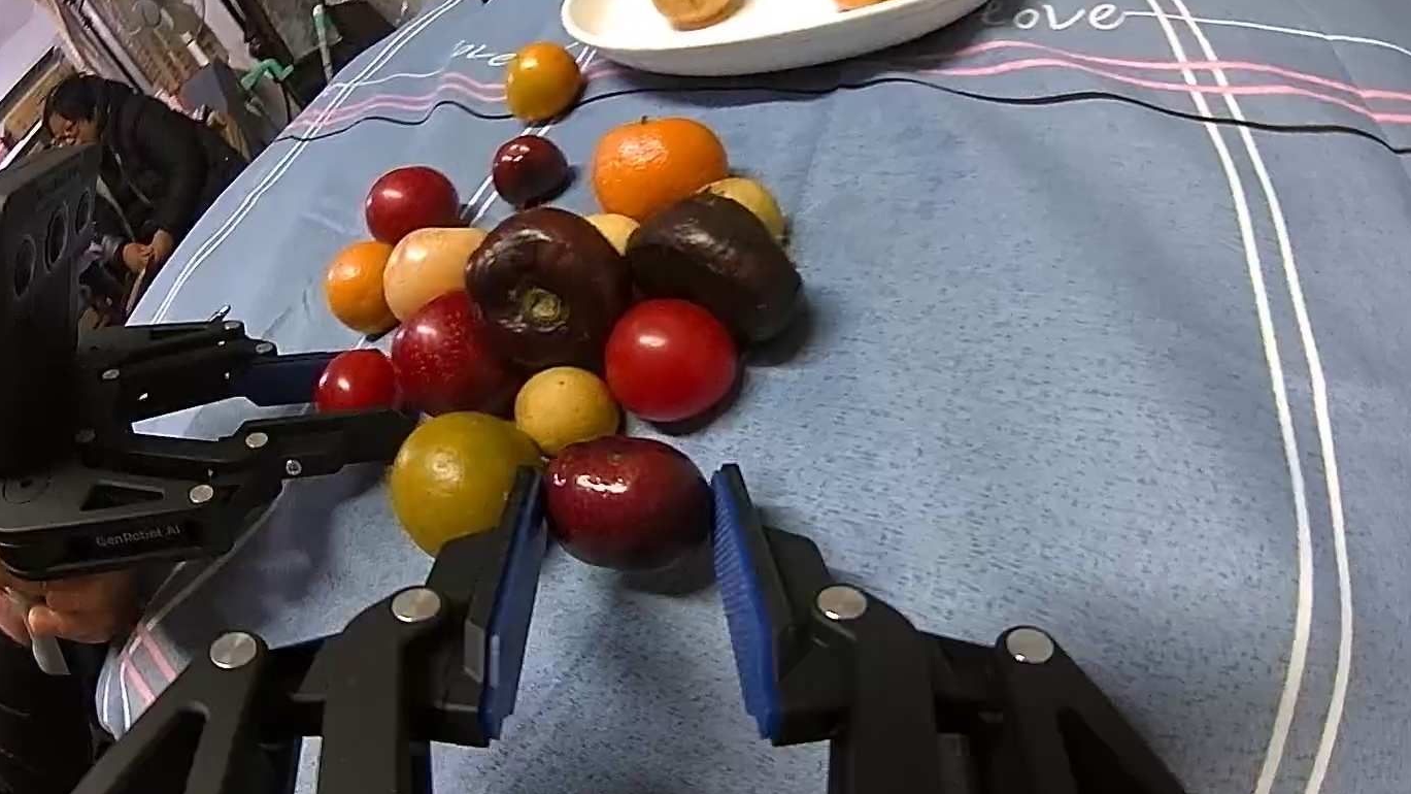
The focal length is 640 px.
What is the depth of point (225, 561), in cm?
19.2
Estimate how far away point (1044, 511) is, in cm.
10.3
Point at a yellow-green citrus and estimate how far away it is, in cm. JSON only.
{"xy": [456, 482], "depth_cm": 13.3}
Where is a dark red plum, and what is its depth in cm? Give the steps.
Location: (628, 502)
Edge pixels: (546, 509), (710, 496)
Apparent span = sqrt((710 - 546)^2 + (509 - 496)^2) = 165 px
Actual span ≈ 3.0 cm
Distance = focal length * actual span / apparent span = 640 * 3.0 / 165 = 11.6 cm
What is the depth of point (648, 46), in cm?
23.9
